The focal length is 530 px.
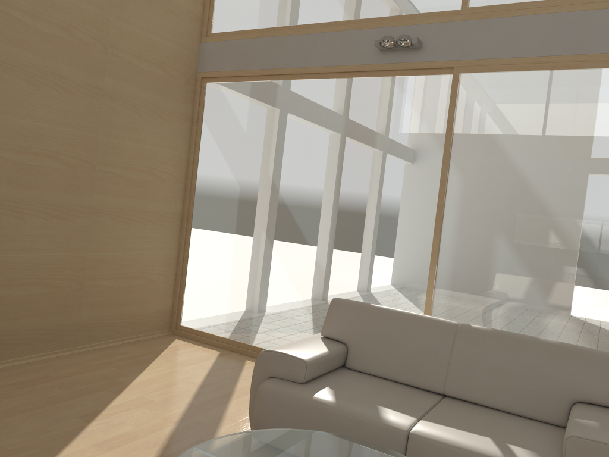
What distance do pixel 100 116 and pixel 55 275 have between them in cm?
137

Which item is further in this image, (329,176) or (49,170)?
(329,176)

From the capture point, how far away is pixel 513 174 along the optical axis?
12.6 feet

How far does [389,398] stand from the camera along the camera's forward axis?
117 inches

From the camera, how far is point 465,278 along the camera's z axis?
157 inches

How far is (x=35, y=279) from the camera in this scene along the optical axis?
4.12 m

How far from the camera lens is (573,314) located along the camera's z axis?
361cm

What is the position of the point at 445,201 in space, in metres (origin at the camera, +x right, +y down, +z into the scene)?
(1.09, -0.21, 4.08)

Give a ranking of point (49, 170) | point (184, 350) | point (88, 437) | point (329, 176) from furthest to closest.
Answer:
point (184, 350) > point (329, 176) > point (49, 170) > point (88, 437)

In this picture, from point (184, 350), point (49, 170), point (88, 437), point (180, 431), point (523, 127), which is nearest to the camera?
point (88, 437)

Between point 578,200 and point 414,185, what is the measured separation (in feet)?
3.88

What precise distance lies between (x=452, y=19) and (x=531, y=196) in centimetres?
150

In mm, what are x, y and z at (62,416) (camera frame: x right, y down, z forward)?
(-1485, 1153, 3240)

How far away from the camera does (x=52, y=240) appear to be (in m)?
4.21

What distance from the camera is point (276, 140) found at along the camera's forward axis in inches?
193

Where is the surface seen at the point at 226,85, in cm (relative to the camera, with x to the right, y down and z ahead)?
(-77, -142, 523)

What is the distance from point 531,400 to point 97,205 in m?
3.63

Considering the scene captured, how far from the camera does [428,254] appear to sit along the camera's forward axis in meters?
4.15

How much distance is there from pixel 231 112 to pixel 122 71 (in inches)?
42.4

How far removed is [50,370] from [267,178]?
241 centimetres

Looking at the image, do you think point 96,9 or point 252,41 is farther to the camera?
point 252,41

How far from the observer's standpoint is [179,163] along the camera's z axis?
17.5 feet
